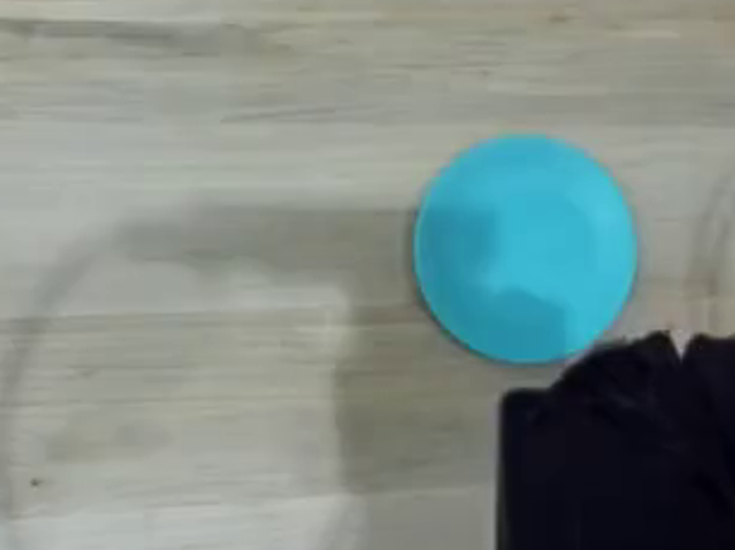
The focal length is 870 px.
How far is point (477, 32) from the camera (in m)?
0.45
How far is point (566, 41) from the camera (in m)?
0.46
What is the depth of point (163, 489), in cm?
41.2
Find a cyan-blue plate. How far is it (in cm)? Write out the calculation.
Pixel: (523, 225)
Edges: (525, 137), (525, 362)
Apparent span = 362 - 137 = 225 px
True span ~ 11.4 cm
Distance = focal length * true span / apparent span = 870 * 11.4 / 225 = 44.1 cm
